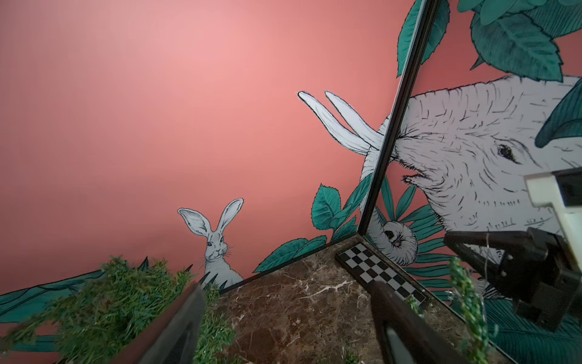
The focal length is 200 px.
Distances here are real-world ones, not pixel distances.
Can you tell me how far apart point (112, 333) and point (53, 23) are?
39.3 centimetres

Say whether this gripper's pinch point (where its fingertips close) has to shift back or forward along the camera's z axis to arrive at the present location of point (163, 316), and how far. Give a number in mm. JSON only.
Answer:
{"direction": "back", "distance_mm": 22}

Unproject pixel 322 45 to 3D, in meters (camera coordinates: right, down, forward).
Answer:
(0.095, -0.320, 0.532)

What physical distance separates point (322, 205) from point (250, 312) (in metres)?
0.406

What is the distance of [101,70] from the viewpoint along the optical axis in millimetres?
331

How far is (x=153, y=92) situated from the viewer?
37.8 cm

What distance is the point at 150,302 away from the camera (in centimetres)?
23.7

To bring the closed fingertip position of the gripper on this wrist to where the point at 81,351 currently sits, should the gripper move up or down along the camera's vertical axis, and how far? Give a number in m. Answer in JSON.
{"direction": "down", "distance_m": 0.126}

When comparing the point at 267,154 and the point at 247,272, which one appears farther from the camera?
the point at 247,272

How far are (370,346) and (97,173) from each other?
28.76 inches

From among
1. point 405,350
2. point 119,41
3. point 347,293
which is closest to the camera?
point 405,350

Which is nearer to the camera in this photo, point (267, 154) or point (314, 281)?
point (267, 154)

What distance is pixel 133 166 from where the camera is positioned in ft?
1.325

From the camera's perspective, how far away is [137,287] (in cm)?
22.0

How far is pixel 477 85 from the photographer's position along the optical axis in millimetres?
569

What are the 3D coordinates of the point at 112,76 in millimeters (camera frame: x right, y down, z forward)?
(-290, -156, 340)

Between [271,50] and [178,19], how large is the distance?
19.1cm

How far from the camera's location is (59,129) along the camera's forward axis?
329mm

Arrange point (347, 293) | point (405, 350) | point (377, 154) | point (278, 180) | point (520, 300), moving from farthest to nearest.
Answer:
point (377, 154), point (347, 293), point (278, 180), point (520, 300), point (405, 350)

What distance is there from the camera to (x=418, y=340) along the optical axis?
62 mm

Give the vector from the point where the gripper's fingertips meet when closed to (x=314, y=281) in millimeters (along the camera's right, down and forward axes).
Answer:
(96, 282, 595)

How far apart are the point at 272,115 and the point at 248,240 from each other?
36.3 cm

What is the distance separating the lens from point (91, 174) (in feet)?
1.222

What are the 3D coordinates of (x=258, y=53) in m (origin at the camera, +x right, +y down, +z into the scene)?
(-0.061, -0.258, 0.455)

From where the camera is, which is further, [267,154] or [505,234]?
[267,154]

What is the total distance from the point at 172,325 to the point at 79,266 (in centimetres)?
52.9

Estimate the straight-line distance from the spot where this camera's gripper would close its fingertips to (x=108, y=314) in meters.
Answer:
0.238
